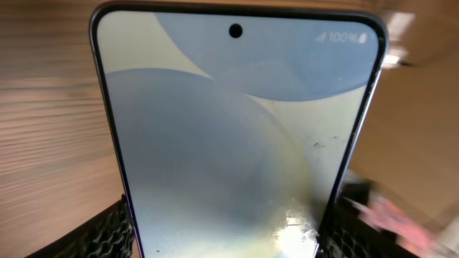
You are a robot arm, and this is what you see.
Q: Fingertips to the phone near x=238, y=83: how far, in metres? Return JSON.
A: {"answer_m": 0.055}
